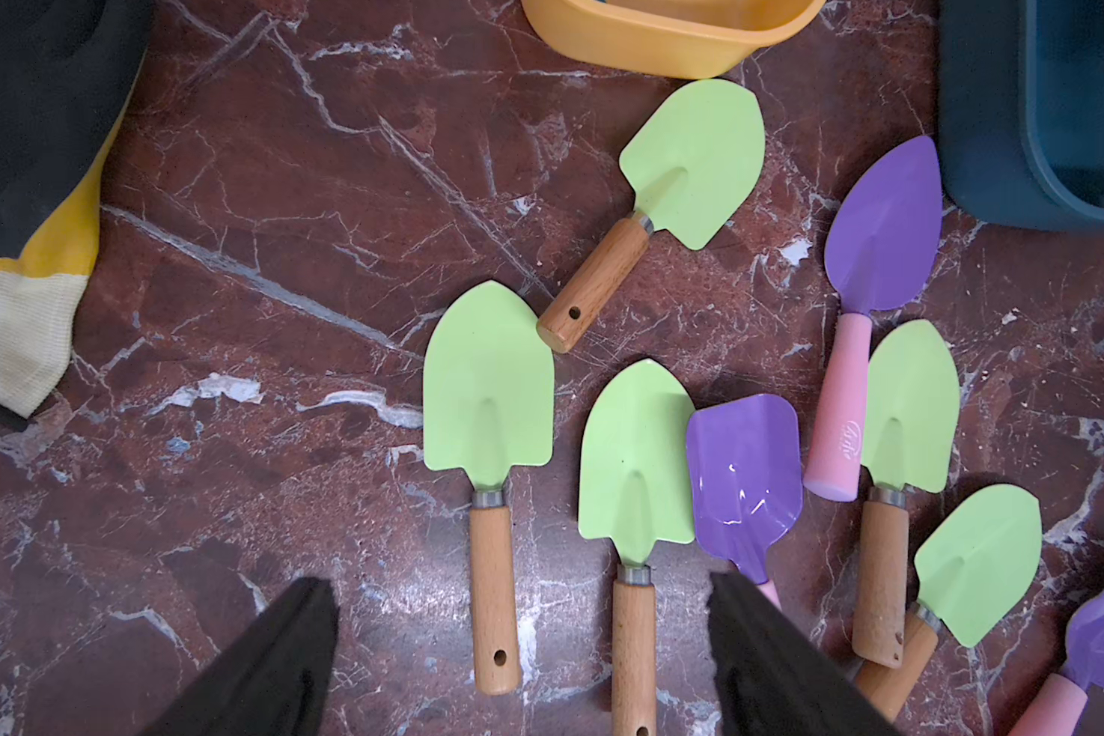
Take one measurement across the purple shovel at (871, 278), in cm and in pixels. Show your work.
Real size ≈ 20.9 cm
Edge pixels: (804, 479), (919, 137)
Apparent size = √((919 - 804)² + (479 - 137)²) = 361 px
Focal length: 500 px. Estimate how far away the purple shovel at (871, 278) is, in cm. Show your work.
Distance from the camera = focal length × real size / apparent size = 500 × 20.9 / 361 = 28.9 cm
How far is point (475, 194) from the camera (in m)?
0.288
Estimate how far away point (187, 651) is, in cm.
25.8
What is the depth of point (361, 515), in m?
0.272
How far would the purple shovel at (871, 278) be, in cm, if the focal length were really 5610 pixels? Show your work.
Distance from the camera = focal length × real size / apparent size = 5610 × 20.9 / 361 = 324.8 cm
